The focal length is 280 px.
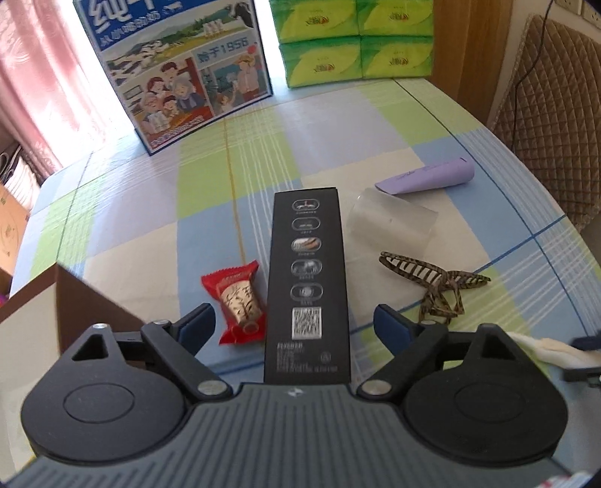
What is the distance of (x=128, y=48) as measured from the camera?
0.243 metres

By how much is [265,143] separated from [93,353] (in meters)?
0.324

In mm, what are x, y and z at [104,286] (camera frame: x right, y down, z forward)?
(-216, 54, 262)

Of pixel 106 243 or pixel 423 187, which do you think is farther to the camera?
pixel 106 243

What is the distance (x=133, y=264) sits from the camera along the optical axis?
27.3cm

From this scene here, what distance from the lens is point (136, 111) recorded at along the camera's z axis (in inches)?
12.38

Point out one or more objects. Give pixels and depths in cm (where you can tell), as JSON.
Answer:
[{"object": "quilted chair", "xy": [552, 112]}, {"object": "brown cardboard box", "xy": [86, 300], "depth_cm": 15.4}, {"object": "red candy packet", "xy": [236, 300], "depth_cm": 20.9}, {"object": "purple tube", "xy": [428, 176], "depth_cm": 25.5}, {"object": "long black box", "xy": [306, 285], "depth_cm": 15.1}, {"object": "milk carton box", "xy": [180, 71], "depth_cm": 31.0}]

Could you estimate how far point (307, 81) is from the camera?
411 millimetres

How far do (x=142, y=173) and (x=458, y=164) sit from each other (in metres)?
0.408

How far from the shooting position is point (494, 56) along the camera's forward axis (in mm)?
524

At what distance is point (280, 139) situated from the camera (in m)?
0.349

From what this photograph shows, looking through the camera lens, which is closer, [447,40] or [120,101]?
[120,101]

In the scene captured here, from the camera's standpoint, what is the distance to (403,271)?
220mm

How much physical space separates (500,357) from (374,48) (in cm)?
46.1

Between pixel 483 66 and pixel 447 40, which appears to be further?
pixel 483 66

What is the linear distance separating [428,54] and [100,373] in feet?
1.790

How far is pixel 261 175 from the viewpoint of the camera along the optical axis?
1.041 feet

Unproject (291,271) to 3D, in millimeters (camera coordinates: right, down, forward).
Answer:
(-2, 19, 157)
